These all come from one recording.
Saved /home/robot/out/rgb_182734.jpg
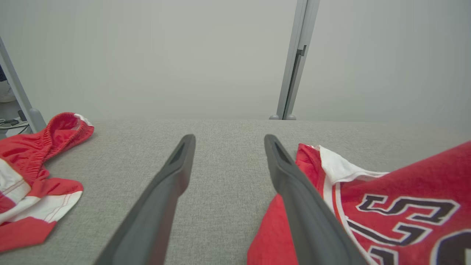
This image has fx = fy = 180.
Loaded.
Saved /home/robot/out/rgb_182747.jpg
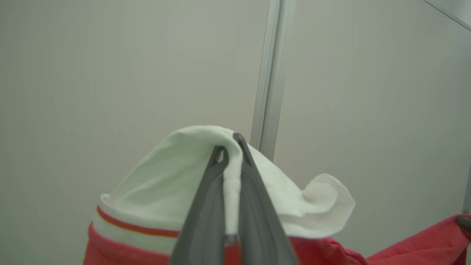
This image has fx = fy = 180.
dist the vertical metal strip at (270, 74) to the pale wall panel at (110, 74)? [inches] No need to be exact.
It comes to 13 in.

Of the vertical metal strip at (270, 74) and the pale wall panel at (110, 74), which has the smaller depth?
The pale wall panel, I think.

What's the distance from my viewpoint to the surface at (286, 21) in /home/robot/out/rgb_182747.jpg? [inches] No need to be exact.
It's roughly 17 in from the lens.

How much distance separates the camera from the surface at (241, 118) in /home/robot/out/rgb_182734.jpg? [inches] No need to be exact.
Roughly 28 in.

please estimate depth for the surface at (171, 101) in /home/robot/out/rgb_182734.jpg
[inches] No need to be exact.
Around 27 in.

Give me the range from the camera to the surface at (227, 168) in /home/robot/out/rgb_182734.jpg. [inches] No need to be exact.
Maybe 10 in.

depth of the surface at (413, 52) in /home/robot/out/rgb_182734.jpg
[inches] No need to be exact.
I'd estimate 24 in.

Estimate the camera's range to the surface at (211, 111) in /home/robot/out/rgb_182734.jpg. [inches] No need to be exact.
Roughly 28 in from the viewpoint.

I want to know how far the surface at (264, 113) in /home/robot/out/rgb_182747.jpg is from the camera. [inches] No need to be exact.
About 17 in from the camera.

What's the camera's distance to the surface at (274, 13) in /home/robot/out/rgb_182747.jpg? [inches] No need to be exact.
17 in, roughly.

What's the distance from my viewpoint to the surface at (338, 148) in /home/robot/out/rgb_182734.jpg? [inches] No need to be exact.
Somewhere near 12 in.

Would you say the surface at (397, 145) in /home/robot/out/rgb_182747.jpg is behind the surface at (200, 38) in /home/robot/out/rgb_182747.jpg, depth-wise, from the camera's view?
yes

